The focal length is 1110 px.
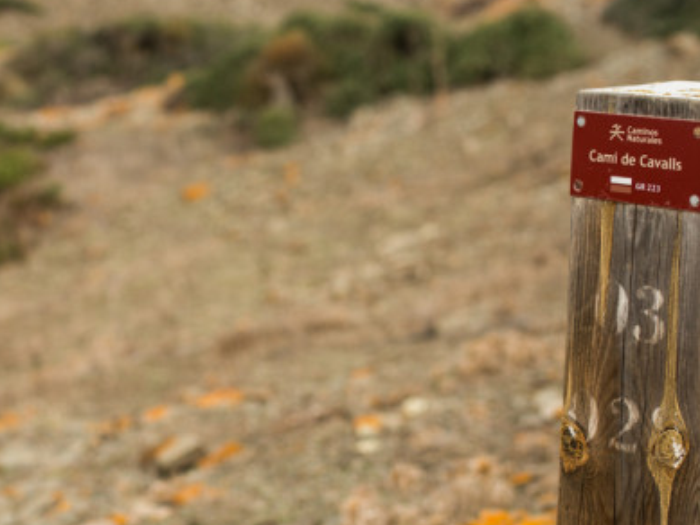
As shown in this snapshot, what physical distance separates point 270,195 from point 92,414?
5508 millimetres

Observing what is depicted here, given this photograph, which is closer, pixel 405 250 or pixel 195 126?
pixel 405 250

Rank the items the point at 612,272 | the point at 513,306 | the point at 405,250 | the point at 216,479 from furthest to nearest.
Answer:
the point at 405,250, the point at 513,306, the point at 216,479, the point at 612,272

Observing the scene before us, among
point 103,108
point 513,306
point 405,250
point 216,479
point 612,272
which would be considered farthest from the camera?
point 103,108

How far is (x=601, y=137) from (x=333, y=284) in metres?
7.03

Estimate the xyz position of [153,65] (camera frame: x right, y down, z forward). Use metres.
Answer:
(-3.55, -3.55, 19.93)

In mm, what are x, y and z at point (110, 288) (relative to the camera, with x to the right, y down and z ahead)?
(-2153, 230, 9780)

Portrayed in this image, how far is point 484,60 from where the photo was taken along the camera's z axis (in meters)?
14.7

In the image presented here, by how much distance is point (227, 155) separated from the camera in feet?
46.4

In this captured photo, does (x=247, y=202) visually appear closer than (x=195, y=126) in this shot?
Yes

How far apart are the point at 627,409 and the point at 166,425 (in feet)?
14.9

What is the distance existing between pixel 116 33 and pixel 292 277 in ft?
41.0

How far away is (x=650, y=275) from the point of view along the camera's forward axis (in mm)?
2256

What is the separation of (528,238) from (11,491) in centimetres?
503

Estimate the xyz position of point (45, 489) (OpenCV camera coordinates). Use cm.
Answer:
(-166, 124, 583)

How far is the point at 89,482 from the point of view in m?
5.83

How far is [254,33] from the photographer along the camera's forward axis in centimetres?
1795

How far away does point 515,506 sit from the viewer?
466 cm

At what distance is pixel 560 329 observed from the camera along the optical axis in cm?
700

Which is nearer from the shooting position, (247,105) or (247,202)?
(247,202)

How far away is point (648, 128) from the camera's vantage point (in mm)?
2224

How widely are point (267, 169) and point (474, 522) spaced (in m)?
9.00

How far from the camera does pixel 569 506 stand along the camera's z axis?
2.42 m
